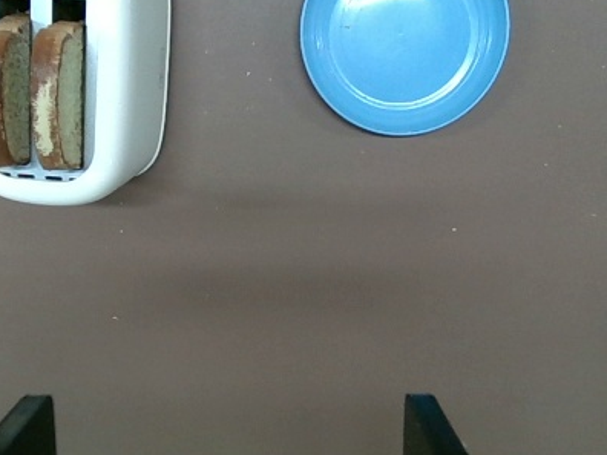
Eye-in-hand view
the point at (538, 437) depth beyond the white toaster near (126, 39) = 28.8 cm.
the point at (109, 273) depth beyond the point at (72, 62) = 24.1 cm.
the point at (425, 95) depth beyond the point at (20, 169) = 14.6 cm.
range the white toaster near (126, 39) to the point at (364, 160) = 27.9 cm.
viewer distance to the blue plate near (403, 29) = 57.2 cm.
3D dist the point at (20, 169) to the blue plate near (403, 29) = 37.2 cm.
